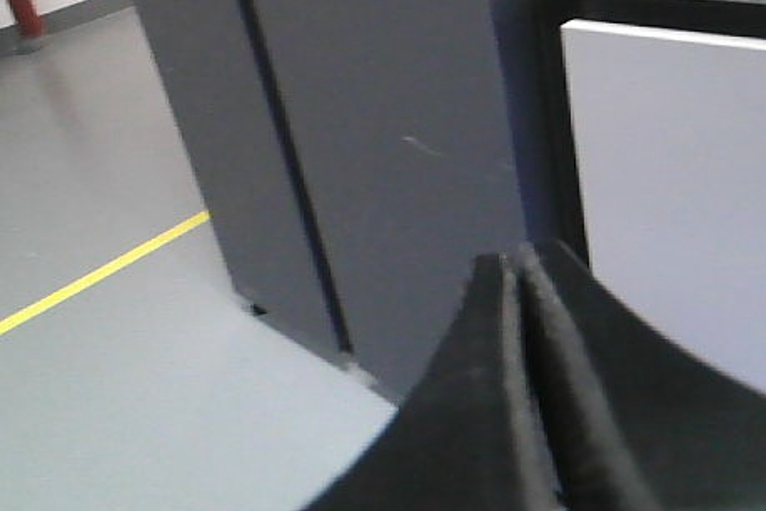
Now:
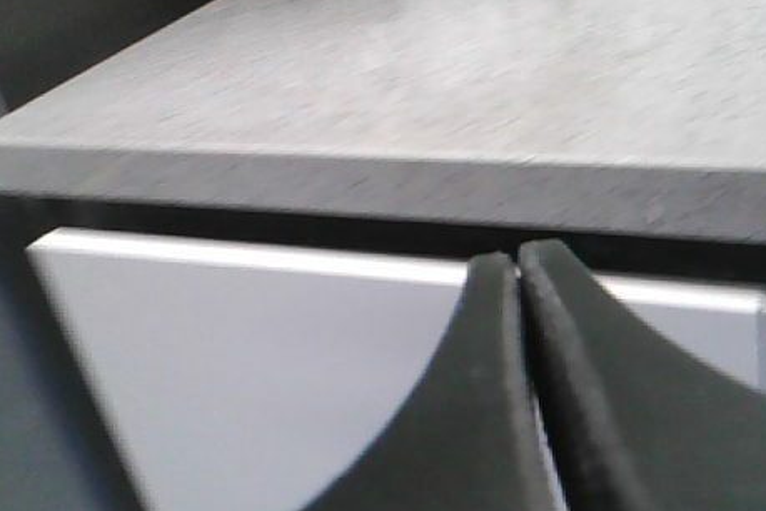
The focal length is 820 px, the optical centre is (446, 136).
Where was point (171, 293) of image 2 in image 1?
[669, 67]
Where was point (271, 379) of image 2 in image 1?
[734, 143]
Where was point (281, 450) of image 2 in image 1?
[723, 205]
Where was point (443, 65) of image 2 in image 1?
out of view
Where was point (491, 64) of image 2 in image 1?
out of view
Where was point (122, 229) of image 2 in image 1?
[632, 20]
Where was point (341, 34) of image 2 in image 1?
out of view
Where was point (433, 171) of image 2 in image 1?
out of view
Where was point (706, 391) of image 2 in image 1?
on the gripper
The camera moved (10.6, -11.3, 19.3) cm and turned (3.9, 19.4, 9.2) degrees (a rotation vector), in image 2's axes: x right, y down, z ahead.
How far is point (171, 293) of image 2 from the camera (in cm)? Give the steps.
In image 1: (669, 67)
Lens distortion: small
With the camera's turn undone = (669, 67) rotated by (-3.9, -19.4, -9.2) degrees = (378, 113)
Disparity in x = 378 - 171 = 207 px
Pixels from centre = 378 - 446 = -68 px
Depth = (focal length · move right - pixels from centre · move ahead) / disparity = (820 · 10.6 - (-68) · 19.3) / 207 = (8692 - (-1312.4)) / 207 = 10004.4 / 207 = 48.3 cm
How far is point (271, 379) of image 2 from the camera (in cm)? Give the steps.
In image 1: (734, 143)
Lens distortion: small
With the camera's turn undone = (734, 143) rotated by (-3.9, -19.4, -9.2) degrees = (448, 175)
Disparity in y = 175 - 379 = -204 px
Pixels from centre = 175 - 136 = 39 px
Depth = (focal length · move down - pixels from centre · move ahead) / disparity = (820 · (-11.3) - 39 · 19.3) / (-204) = (-9266 - 752.7) / (-204) = -10018.7 / (-204) = 49.1 cm
